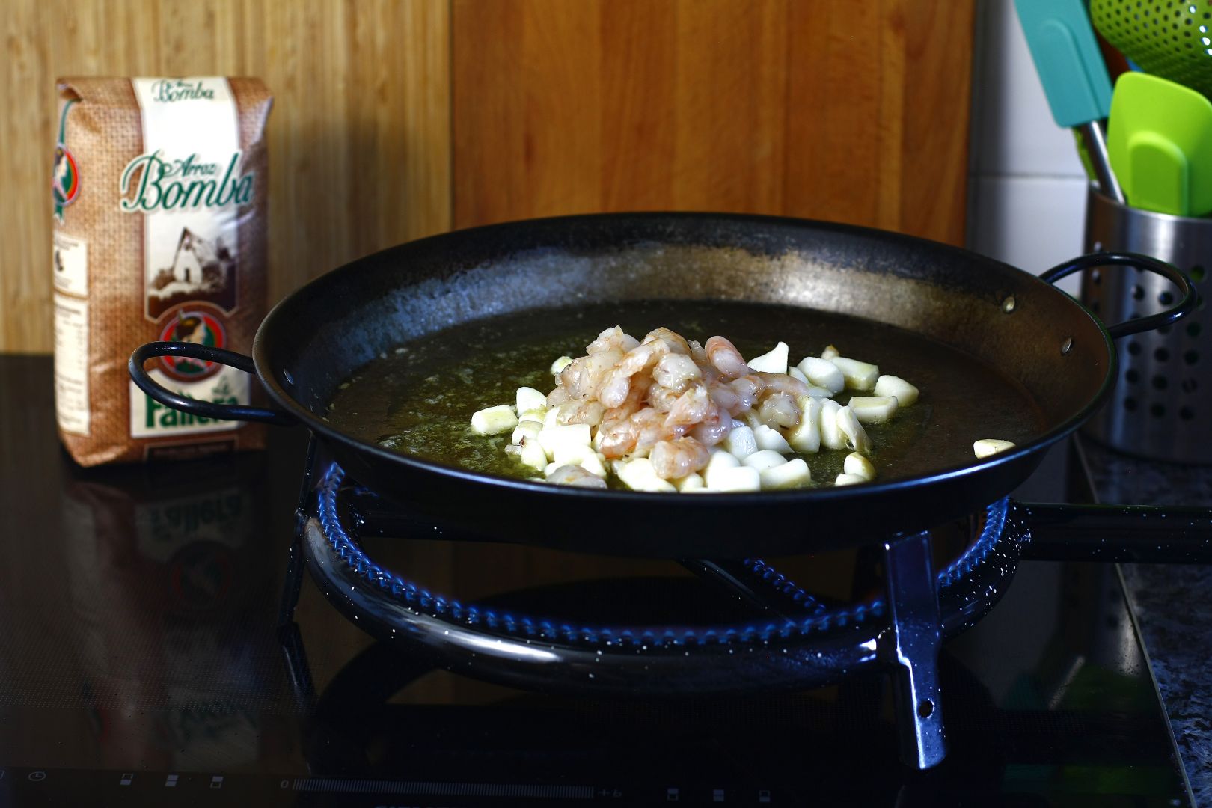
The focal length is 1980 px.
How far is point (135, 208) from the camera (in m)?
0.974
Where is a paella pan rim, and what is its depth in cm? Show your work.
Pixel: (652, 497)
Edges: (258, 363), (1106, 394)
Size in pixels = √((1106 − 258)² + (394 − 363)²) = 849 px
True size ≈ 30.6 cm
Depth = focal length × true size ÷ size in pixels = 1980 × 30.6 ÷ 849 = 71.4 cm
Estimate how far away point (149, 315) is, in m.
0.993
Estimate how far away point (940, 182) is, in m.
1.057
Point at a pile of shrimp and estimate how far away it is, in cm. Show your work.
Pixel: (668, 396)
Edges: (549, 394), (806, 394)
Size in pixels = 806 − 549 = 257 px
True size ≈ 10.6 cm
Depth = focal length × true size ÷ size in pixels = 1980 × 10.6 ÷ 257 = 81.7 cm
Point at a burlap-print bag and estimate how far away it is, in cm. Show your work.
Pixel: (156, 258)
Edges: (138, 458), (171, 80)
Size in pixels = √((171 − 138)² + (458 − 80)²) = 379 px
True size ≈ 18.9 cm
Depth = focal length × true size ÷ size in pixels = 1980 × 18.9 ÷ 379 = 98.7 cm
